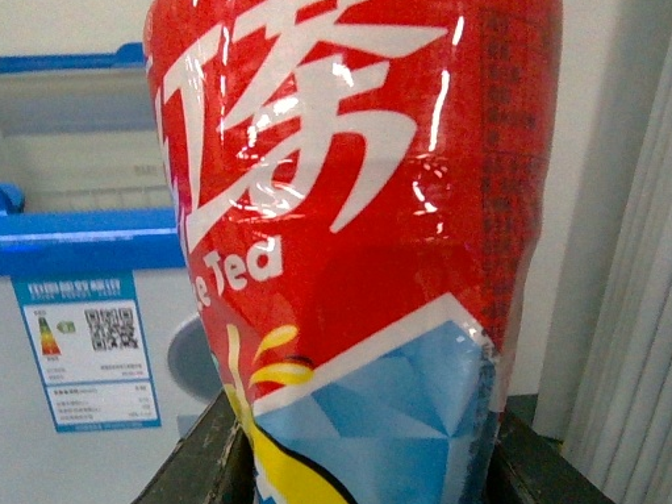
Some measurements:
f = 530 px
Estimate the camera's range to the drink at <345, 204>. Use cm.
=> roughly 6.2 cm
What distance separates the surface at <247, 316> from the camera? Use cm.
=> roughly 6.7 cm
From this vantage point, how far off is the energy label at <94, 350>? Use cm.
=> roughly 26.8 cm
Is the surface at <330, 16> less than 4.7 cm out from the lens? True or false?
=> false
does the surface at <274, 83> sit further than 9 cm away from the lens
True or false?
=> false
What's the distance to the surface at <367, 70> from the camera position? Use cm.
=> roughly 6.3 cm
